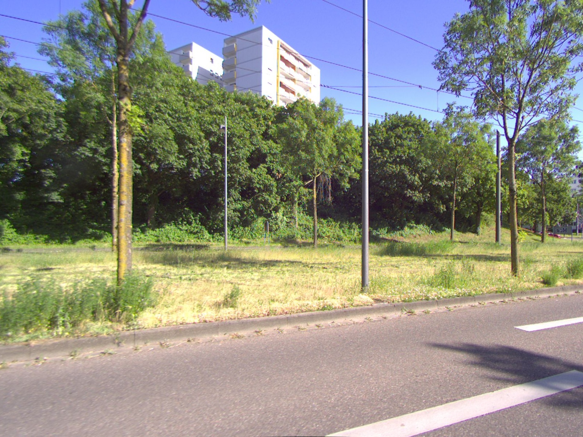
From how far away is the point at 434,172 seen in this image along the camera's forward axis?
32.8m

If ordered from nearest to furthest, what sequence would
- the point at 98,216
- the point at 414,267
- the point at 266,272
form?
the point at 266,272 < the point at 414,267 < the point at 98,216

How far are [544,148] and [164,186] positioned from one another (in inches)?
1180

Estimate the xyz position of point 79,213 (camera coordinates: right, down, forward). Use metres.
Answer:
(-14.37, -0.28, 25.12)

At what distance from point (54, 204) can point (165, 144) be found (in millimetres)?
14233

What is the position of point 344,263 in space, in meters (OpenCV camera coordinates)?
(1.68, 1.36, 11.24)

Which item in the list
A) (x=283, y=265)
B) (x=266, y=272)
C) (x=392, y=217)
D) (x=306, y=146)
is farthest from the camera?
(x=392, y=217)

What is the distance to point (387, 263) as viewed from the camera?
11.3 metres

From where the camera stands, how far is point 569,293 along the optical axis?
7461 millimetres

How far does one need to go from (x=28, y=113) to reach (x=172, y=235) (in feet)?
38.7

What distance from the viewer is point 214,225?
28.2 m

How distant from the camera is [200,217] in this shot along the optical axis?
29347 millimetres

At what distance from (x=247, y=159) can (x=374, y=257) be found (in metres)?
21.0

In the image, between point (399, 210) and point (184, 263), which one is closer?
point (184, 263)

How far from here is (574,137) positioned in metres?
26.4

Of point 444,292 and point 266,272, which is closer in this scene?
point 444,292

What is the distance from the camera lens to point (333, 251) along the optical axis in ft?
51.9

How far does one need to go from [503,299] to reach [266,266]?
20.0ft

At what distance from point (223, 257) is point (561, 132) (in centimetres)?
2707

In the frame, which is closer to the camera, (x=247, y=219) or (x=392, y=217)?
(x=247, y=219)

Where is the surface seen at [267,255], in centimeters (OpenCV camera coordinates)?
(-90, 138, 1387)

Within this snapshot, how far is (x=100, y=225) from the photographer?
82.0ft

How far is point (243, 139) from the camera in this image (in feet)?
79.8
